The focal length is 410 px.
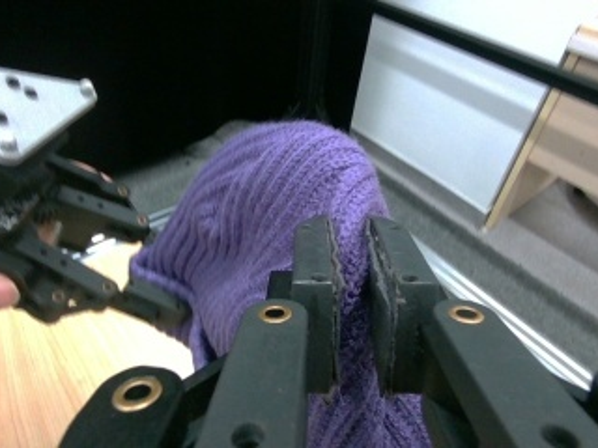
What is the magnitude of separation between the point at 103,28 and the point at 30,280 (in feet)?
4.357

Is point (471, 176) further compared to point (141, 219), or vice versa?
point (471, 176)

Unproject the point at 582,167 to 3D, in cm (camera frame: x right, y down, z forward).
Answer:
(83.4, -16.8, 116.0)

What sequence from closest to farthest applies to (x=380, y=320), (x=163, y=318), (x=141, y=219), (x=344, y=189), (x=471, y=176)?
1. (x=380, y=320)
2. (x=344, y=189)
3. (x=163, y=318)
4. (x=141, y=219)
5. (x=471, y=176)

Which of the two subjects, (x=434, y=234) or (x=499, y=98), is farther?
(x=434, y=234)

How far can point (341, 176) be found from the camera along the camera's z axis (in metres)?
0.127

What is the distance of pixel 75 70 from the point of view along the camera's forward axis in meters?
1.278

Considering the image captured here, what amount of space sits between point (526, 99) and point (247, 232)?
1302 mm

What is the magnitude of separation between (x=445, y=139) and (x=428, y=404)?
5.015 ft

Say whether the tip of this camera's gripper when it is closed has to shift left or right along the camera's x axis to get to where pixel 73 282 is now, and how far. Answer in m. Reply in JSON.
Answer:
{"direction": "left", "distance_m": 0.121}

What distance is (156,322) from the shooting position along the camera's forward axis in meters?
0.223

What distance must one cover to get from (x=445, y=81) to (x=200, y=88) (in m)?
0.924

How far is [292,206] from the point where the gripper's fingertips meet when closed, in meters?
0.027

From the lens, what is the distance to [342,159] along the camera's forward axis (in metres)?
0.131

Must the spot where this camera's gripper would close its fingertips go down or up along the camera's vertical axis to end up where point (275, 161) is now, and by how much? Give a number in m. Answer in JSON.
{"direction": "up", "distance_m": 0.028}

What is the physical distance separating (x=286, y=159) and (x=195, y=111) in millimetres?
1645

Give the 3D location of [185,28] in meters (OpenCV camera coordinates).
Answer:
(-0.396, -0.686, 1.433)

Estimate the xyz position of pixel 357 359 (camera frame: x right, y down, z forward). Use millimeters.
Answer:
(14, 32, 95)

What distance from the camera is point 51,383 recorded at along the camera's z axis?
1.397 ft

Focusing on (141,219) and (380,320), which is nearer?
(380,320)

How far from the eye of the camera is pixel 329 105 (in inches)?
56.58

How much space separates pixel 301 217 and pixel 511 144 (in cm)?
136.6

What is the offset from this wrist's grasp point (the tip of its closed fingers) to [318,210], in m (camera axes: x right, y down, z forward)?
(-0.007, -0.011, 0.011)

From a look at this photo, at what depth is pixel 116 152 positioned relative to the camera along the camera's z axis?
155.4 cm

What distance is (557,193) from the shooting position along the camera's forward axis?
1.660 meters

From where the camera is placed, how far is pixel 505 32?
45.20 inches

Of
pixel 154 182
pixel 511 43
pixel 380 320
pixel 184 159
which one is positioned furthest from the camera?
pixel 184 159
